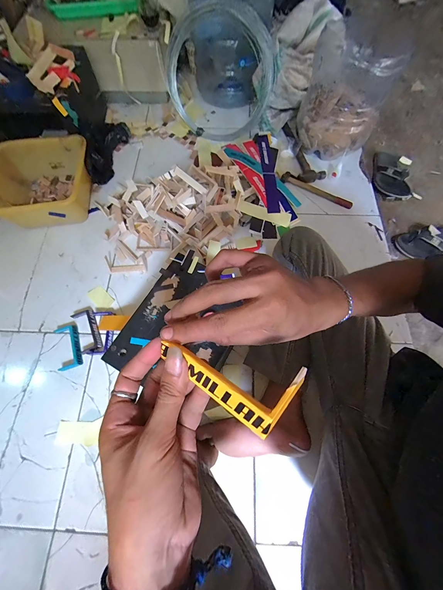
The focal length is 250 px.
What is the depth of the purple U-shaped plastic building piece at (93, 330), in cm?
63.7
